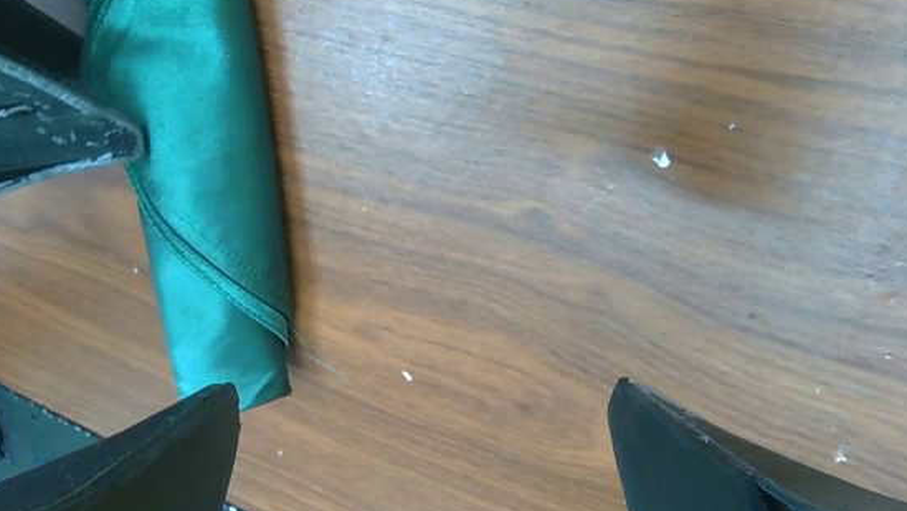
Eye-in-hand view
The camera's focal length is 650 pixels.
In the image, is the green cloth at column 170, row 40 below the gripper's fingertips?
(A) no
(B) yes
(A)
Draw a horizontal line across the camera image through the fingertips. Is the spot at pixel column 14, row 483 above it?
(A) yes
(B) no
(B)
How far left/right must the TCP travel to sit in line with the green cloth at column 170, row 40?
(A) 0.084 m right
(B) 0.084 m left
(B)
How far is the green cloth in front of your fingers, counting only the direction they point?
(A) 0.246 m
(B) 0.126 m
(B)
